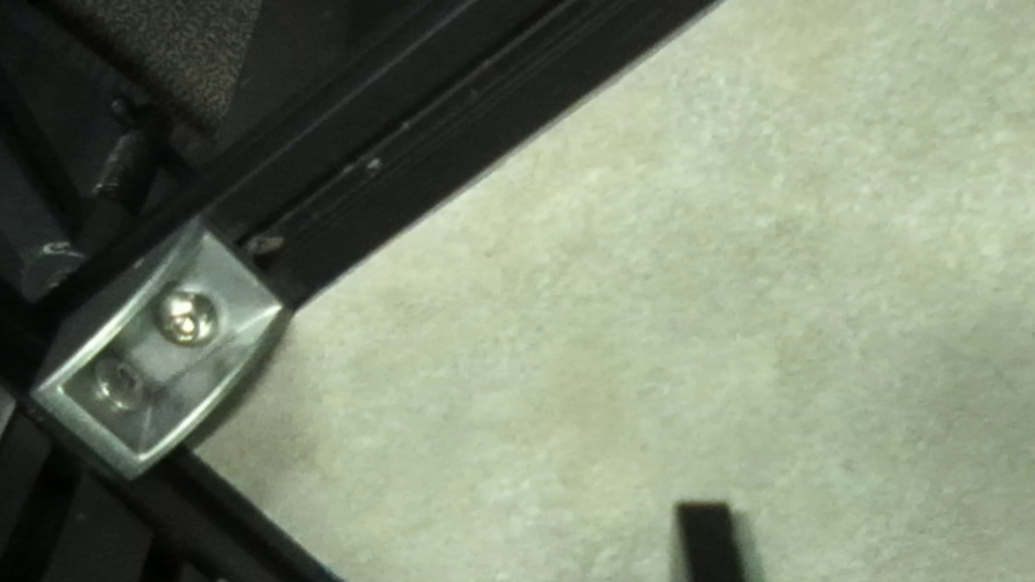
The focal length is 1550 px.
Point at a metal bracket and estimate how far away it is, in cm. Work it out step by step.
Location: (162, 340)
Endpoints: (73, 435), (244, 264)
Span in pixels = sqrt((244 - 73)^2 + (435 - 264)^2) = 242 px
Actual span: about 3.5 cm
Distance from the camera = focal length * actual span / span in pixels = 1550 * 3.5 / 242 = 22.4 cm
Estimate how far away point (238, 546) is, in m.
0.242
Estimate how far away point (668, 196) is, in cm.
22.0
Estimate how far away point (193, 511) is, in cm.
23.6
